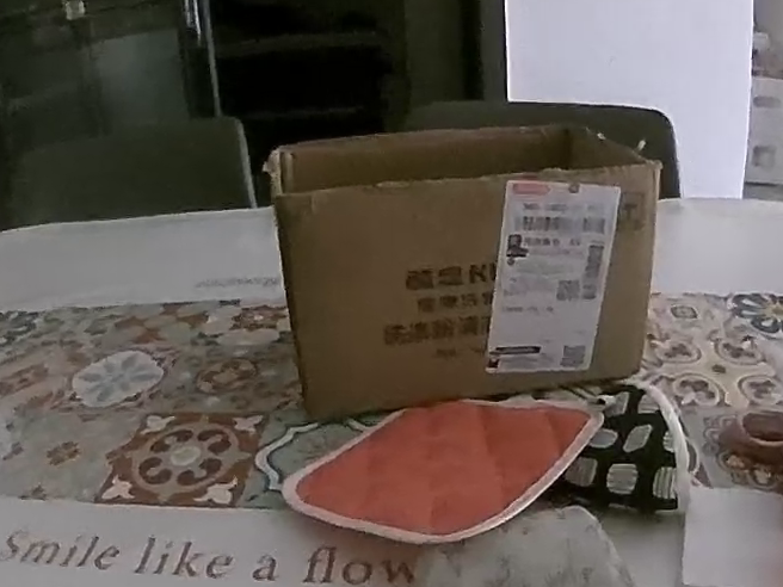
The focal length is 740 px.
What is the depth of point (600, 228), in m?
0.435
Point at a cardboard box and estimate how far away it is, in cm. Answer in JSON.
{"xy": [433, 279], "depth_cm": 43.4}
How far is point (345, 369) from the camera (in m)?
0.457
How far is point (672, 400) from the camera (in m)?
0.479
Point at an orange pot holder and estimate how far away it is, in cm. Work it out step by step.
Location: (452, 468)
Endpoints: (288, 501), (583, 448)
Span in pixels = √((583 - 288)² + (501 - 448)²) = 300 px
Physical span ≈ 16.1 cm
Distance from the camera = focal length · physical span / span in pixels = 740 · 16.1 / 300 = 39.7 cm
